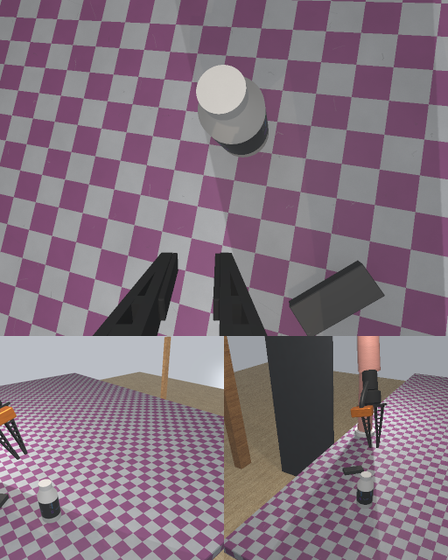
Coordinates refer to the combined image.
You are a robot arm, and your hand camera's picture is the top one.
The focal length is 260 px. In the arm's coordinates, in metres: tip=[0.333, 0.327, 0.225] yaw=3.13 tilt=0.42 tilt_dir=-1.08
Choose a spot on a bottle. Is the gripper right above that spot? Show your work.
Bottle: pixel (232, 110)
Spot straight below the gripper: (242, 226)
Error right in the image ≈ 0.008 m (as if seen from straight overhead; perspective puts the point's pixel left of the landing spot)
Error up in the image ≈ 0.076 m
Image right, in the arm's axes = (cos(yaw), sin(yaw)) = (cos(3.13), sin(3.13)) = (-1.000, 0.012)
Image up, in the arm's axes = (-sin(yaw), cos(yaw)) = (-0.012, -1.000)
Move = error right · image right + error up · image up = 0.008 · (-1.000, 0.012) + 0.076 · (-0.012, -1.000) = (-0.009, -0.076) m
New position = tip + move = (0.333, 0.327) + (-0.009, -0.076) = (0.324, 0.251) m
Distance to move = √((-0.009)² + (-0.076)²) = 0.077 m
Lined up (within 0.02 m)? 0.077 ≥ 0.02, so no
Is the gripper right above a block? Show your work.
Block: pixel (335, 298)
Spot straight below the gripper: (242, 226)
Error right in the image ≈ 0.078 m
Error up in the image ≈ -0.053 m
Image right, in the arm's axes = (cos(yaw), sin(yaw)) = (cos(3.13), sin(3.13)) = (-1.000, 0.012)
Image up, in the arm's axes = (-sin(yaw), cos(yaw)) = (-0.012, -1.000)
Move = error right · image right + error up · image up = 0.078 · (-1.000, 0.012) + (-0.053) · (-0.012, -1.000) = (-0.077, 0.054) m
New position = tip + move = (0.333, 0.327) + (-0.077, 0.054) = (0.256, 0.381) m
Distance to move = √((-0.077)² + 0.054²) = 0.094 m
Lined up (within 0.02 m)? 0.094 ≥ 0.02, so no
